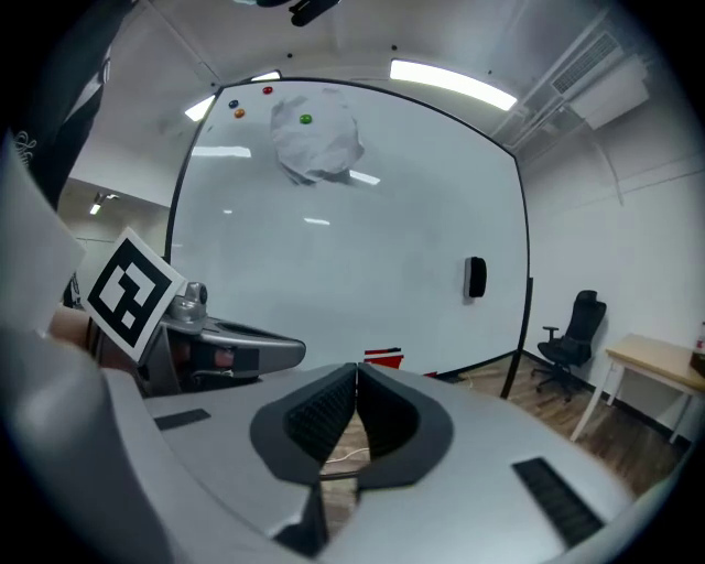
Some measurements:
Q1. Tell me if the black eraser at (476, 275) is farther away than the pale cloth at (313, 137). (yes/no)
A1. Yes.

Q2. I want to know how far the spot at (392, 175) is from the camera. [centimeters]
A2. 36.8 centimeters.

Q3. If I'm looking through this camera, how far away is the spot at (370, 328)? [centimeters]
A3. 37.5 centimeters.

Q4. Tell me how far it is between the pale cloth at (313, 137) and the black eraser at (476, 275). [centimeters]
A4. 54.9 centimeters.

Q5. How far apart are the spot at (453, 297) and the spot at (387, 195) in real space, point to point? [centimeters]
A5. 32.4 centimeters.

Q6. Need to know if the spot at (420, 332) is further from the camera than the spot at (205, 230). (yes/no)
A6. Yes.

Q7. From this vantage point, how far off is the spot at (387, 195)? [centimeters]
A7. 36.8 centimeters.

